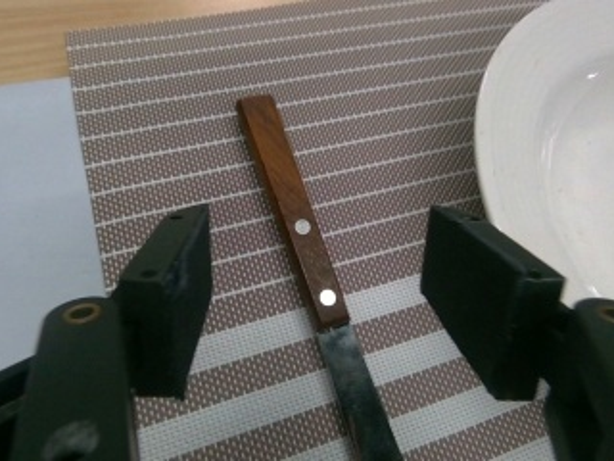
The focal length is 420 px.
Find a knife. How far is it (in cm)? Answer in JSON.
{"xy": [371, 436], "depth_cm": 13.7}
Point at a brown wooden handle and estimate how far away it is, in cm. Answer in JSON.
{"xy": [263, 127], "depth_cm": 16.9}
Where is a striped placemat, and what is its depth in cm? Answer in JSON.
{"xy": [367, 68], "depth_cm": 20.1}
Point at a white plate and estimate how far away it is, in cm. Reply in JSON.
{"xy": [580, 127], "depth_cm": 18.8}
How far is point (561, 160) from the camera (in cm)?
18.1
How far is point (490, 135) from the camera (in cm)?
15.0
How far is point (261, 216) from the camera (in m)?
0.166
